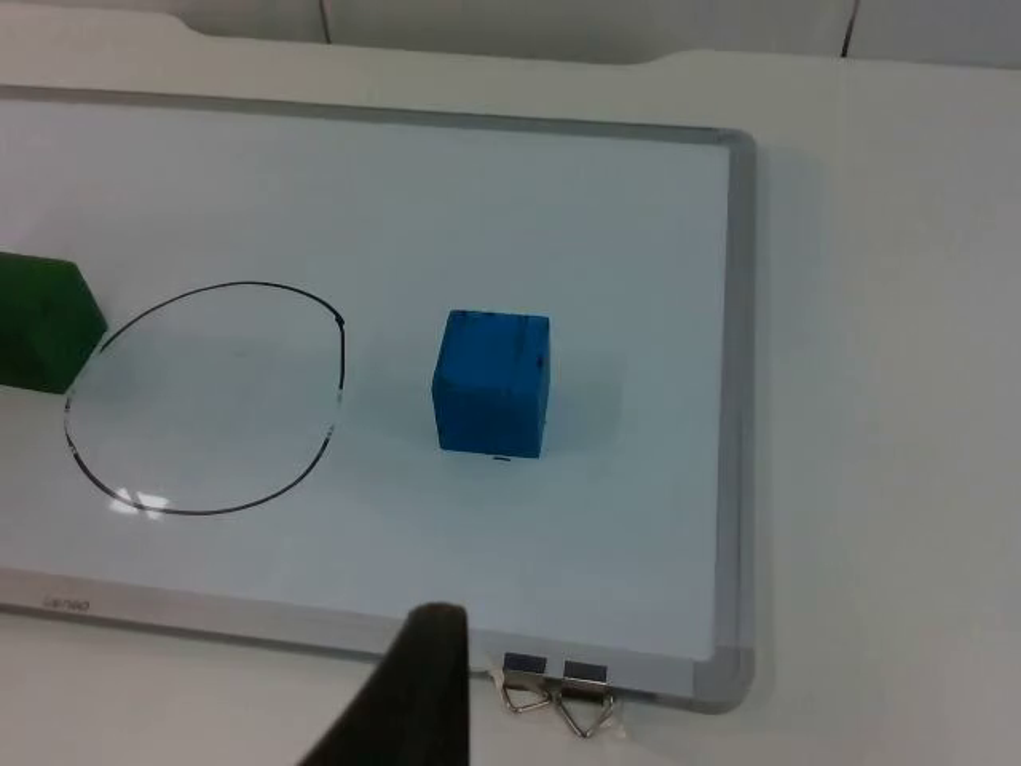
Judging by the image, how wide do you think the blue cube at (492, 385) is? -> 5.3cm.
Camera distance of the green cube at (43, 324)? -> 48.9cm.
